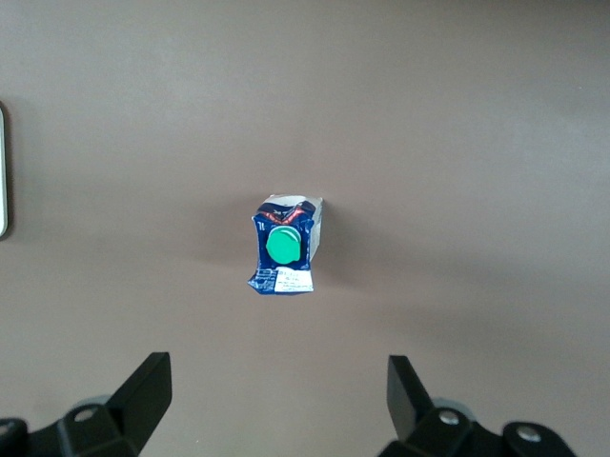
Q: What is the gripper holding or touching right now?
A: Nothing; it's open and empty.
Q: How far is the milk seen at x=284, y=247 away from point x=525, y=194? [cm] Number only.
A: 37.4
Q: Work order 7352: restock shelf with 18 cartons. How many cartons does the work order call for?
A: 18 cartons
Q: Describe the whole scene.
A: A small carton, mostly dark blue and white with a round green cap, is near the middle of a plain greyish-beige surface. Two black gripper fingers reach in from the bottom corners. At the left edge, a sliver of a pale object with a dark edge is partly in view.
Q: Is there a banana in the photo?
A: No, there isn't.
